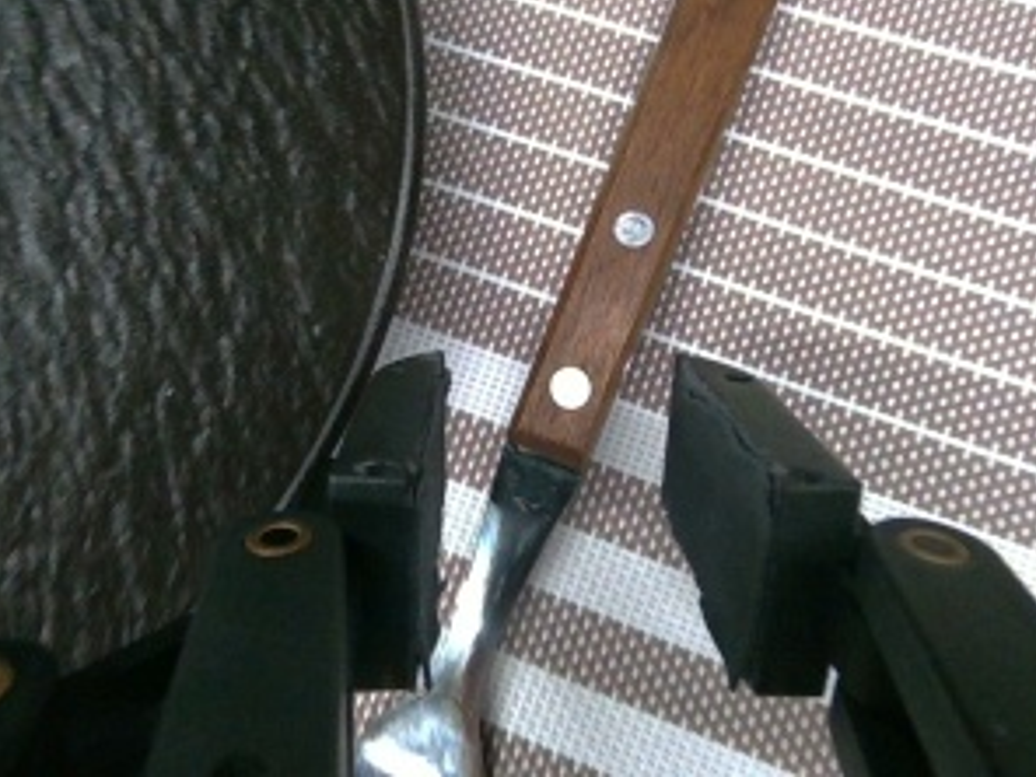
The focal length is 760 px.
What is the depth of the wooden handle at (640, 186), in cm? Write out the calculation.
Real span: about 1.4 cm
Endpoints: (610, 175), (691, 207)
Apparent span = sqrt((691 - 610)^2 + (207 - 175)^2) = 87 px
Distance = focal length * real span / apparent span = 760 * 1.4 / 87 = 12.2 cm
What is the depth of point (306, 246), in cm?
11.8
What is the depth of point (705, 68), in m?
0.12
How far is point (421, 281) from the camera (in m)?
0.14
